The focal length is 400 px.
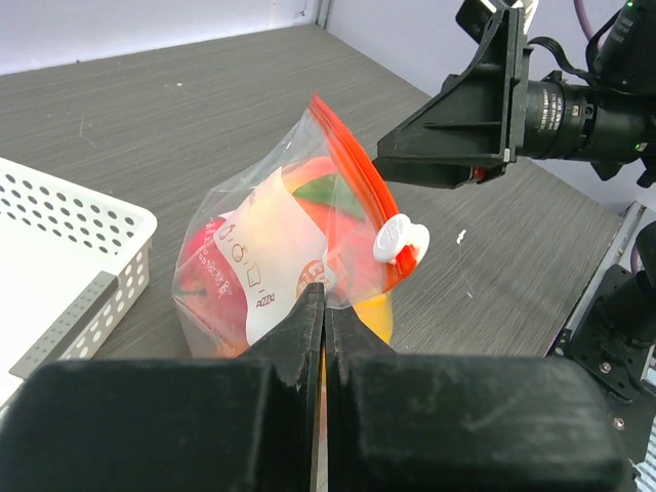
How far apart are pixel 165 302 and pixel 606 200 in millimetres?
727

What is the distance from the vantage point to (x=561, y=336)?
43.8cm

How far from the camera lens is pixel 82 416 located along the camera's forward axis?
3.2cm

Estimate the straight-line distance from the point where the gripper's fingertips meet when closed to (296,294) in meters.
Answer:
0.012

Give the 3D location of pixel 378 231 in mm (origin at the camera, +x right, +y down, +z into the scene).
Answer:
(17, -6, 135)

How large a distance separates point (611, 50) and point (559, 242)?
0.330 m

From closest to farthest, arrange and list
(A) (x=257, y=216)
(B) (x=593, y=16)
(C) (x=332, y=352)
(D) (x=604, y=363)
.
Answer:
(C) (x=332, y=352)
(A) (x=257, y=216)
(D) (x=604, y=363)
(B) (x=593, y=16)

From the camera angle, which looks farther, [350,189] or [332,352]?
[350,189]

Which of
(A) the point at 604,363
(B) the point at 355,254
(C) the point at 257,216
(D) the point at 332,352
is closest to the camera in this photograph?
(D) the point at 332,352

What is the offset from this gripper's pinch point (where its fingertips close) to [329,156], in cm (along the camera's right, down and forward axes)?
(0.3, -5.4, 1.4)

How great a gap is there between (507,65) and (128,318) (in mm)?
345

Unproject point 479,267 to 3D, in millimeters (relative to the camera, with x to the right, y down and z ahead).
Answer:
(180, 23, 479)

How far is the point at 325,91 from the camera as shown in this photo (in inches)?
26.53

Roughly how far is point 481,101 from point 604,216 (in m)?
0.485

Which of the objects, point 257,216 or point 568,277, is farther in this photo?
point 568,277

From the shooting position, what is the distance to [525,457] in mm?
30

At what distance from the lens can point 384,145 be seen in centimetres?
26.9

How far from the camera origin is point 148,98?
21.74 inches

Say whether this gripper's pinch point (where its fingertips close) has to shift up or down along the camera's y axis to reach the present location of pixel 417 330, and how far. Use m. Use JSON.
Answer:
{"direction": "down", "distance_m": 0.065}

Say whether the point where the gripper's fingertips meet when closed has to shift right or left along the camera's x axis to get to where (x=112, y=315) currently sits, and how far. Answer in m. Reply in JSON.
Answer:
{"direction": "left", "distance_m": 0.165}

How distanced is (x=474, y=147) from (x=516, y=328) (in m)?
0.249

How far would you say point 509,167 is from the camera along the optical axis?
64.8 cm

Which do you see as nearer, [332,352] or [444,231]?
[332,352]

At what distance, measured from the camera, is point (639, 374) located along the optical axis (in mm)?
411

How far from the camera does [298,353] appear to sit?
0.279 ft

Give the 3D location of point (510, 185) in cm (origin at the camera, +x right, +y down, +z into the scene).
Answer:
(28.1, -9.7, 61.6)

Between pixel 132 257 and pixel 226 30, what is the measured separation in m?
0.632
